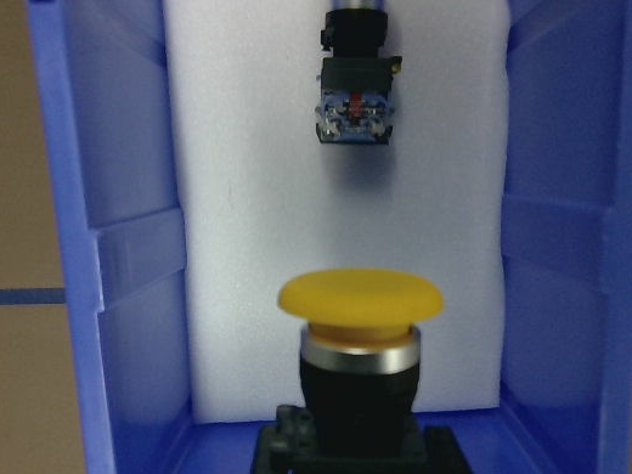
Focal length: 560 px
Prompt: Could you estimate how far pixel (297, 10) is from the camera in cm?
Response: around 28.5 cm

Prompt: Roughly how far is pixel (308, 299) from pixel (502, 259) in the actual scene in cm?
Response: around 18.2 cm

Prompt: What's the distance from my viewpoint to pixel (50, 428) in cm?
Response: around 34.9 cm

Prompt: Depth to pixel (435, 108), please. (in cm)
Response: around 29.0 cm

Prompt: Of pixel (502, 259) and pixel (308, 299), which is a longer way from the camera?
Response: pixel (502, 259)

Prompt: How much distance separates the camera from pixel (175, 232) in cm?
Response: around 28.5 cm

